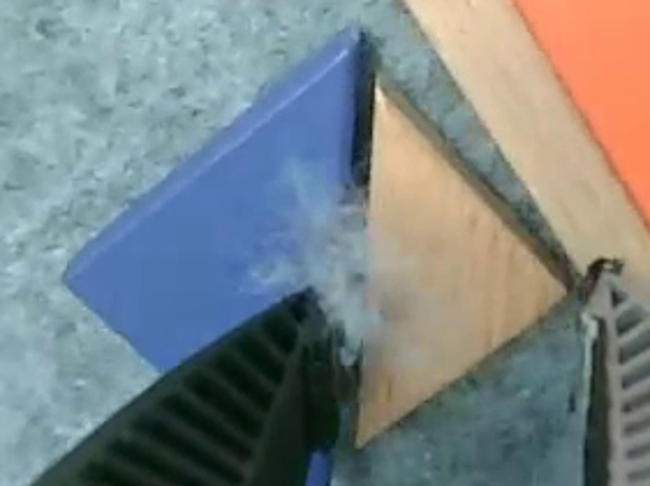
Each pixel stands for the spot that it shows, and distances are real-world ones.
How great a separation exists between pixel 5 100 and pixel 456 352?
2.37 inches

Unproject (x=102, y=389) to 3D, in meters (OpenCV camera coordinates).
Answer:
(-0.029, 0.019, 0.140)

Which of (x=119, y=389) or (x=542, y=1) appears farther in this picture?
(x=119, y=389)

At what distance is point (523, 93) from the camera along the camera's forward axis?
0.11 metres

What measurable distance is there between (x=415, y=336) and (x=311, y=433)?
17 millimetres

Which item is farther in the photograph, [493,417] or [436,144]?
[493,417]

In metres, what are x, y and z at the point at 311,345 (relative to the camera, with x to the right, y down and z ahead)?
(-0.001, 0.012, 0.120)

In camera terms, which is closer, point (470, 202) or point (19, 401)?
point (470, 202)

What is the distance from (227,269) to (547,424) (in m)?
0.05

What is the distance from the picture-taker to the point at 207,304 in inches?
4.97

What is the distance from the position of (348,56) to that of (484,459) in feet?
0.20

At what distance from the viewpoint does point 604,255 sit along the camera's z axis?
120 millimetres

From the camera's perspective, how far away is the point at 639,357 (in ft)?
0.34

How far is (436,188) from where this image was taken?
4.57 inches

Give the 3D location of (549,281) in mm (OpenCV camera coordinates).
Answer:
(26, 4, 121)

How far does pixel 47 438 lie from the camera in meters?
0.14

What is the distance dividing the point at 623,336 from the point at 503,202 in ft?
0.07

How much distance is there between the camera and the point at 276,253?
0.12 meters

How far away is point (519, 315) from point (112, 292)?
0.158ft

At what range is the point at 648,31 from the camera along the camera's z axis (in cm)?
10.4

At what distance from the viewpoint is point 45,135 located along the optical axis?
12.2 cm
